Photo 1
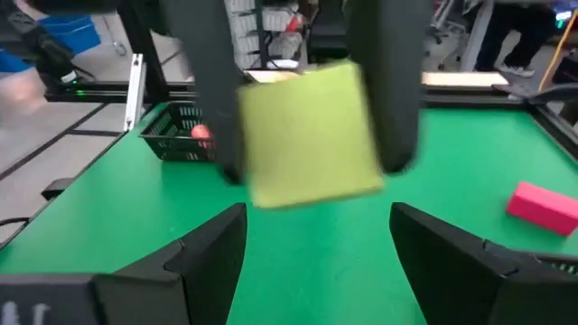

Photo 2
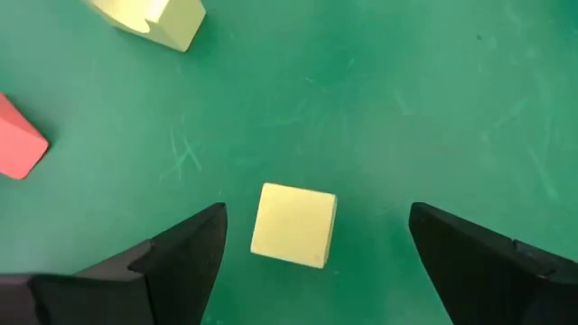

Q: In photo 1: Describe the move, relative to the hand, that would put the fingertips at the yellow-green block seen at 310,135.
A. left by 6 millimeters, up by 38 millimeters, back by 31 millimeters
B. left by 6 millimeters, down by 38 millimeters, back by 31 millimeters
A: A.
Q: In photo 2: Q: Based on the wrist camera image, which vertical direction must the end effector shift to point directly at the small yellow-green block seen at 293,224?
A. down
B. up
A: A.
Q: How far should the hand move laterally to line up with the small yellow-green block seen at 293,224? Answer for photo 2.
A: Left by 9 millimeters
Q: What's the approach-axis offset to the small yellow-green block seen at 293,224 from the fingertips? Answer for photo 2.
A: 13 millimeters
